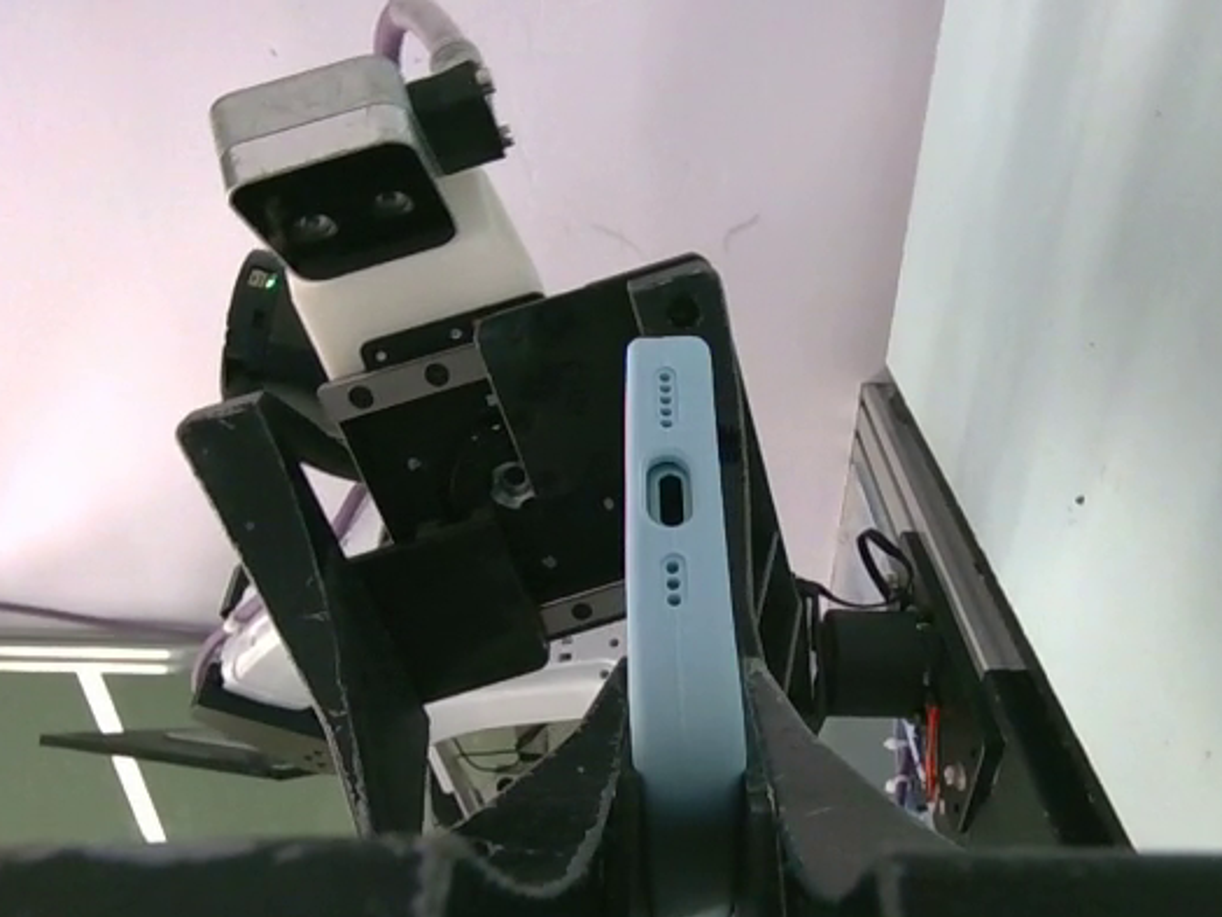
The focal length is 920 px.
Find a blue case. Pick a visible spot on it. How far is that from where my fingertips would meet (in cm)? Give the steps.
Where the fingertips would meet: at (695, 669), depth ≈ 14.9 cm
Blue case: at (689, 745), depth ≈ 10.8 cm
Ahead = object depth − fingertip depth = 10.8 − 14.9 = -4.1 cm
Right of the fingertips ≈ 0.0 cm
Down from the fingertips ≈ 0.4 cm
Straight-line distance = √(ahead² + right² + down²) = √((-4.1)² + 0.0² + 0.4²) = 4.1 cm
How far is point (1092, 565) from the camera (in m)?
0.36
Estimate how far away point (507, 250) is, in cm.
23.3
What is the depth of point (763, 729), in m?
0.11
